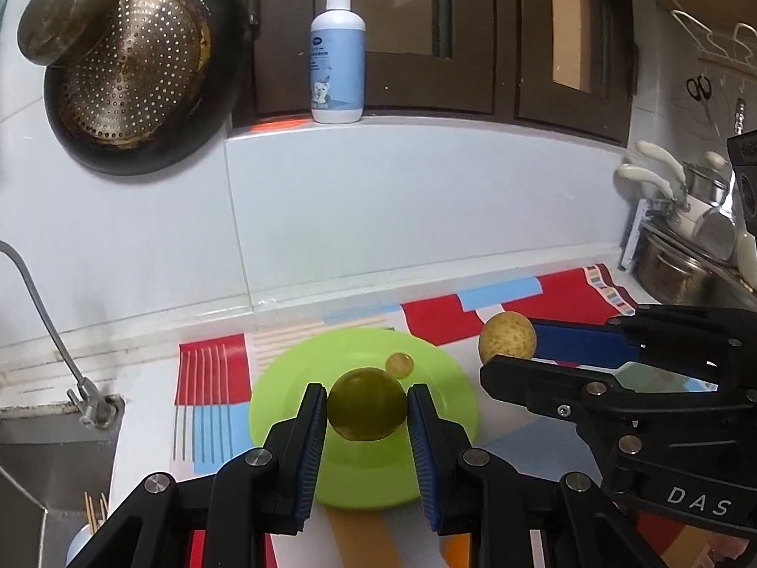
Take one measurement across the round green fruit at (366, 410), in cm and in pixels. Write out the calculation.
Actual size ≈ 2.7 cm
Opposite edges: (366, 367), (366, 441)
Apparent size = 441 - 367 = 74 px
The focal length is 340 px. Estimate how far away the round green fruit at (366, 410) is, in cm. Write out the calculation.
Distance from the camera = focal length * actual size / apparent size = 340 * 2.7 / 74 = 12.4 cm
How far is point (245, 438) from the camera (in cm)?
29.6
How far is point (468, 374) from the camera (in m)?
0.365
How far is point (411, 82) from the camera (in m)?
0.373
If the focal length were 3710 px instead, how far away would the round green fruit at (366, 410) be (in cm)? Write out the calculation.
Distance from the camera = focal length * actual size / apparent size = 3710 * 2.7 / 74 = 135.4 cm
